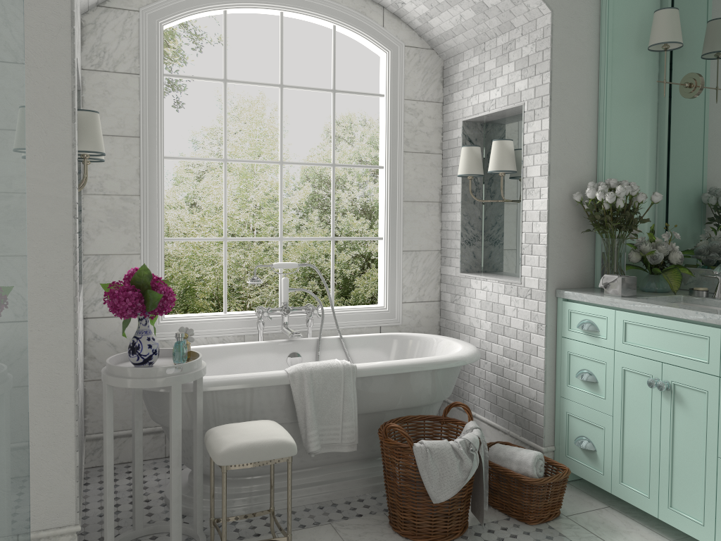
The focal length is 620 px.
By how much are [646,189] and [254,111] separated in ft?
21.6

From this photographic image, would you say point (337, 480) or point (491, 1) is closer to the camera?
point (337, 480)

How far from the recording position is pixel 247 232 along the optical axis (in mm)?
9308

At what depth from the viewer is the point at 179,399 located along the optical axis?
2669mm

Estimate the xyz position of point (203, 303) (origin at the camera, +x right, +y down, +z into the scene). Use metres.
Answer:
(-2.29, 0.87, 9.09)

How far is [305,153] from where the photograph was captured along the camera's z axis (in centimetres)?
961

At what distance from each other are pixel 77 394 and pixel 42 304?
42 centimetres

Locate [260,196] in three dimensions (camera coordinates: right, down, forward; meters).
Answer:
(-1.50, -0.72, 9.36)

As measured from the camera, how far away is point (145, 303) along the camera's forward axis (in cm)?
274

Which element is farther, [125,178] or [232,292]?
[232,292]

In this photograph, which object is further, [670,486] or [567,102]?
[567,102]

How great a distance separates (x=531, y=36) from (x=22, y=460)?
3414 mm

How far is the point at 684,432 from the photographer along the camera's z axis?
9.46ft

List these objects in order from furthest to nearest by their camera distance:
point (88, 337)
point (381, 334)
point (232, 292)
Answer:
1. point (232, 292)
2. point (381, 334)
3. point (88, 337)

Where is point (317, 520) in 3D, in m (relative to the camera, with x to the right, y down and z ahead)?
(-0.22, 1.41, 3.19)

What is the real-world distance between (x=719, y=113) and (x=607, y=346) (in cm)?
146

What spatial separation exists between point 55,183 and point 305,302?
7189 millimetres

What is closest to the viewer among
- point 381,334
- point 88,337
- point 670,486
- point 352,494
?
point 670,486

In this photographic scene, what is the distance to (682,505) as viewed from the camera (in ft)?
9.49

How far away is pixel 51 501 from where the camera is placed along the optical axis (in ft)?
8.72

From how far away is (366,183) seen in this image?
1002 centimetres

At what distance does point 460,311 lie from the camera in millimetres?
4503

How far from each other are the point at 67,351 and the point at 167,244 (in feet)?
21.0
